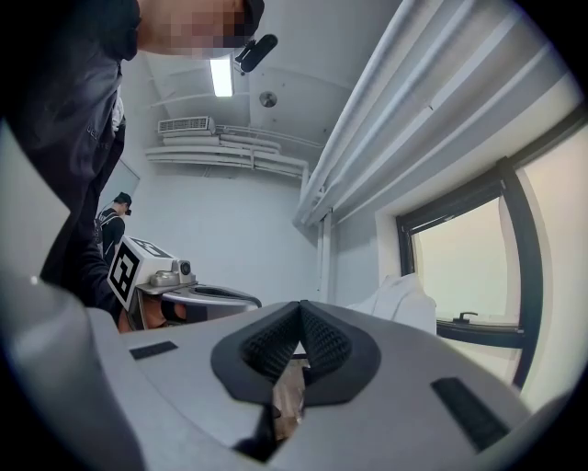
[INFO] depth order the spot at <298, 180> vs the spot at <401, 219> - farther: The spot at <298, 180>.
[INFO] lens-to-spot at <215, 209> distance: 1.92 m.
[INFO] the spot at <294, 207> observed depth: 2.17 m.
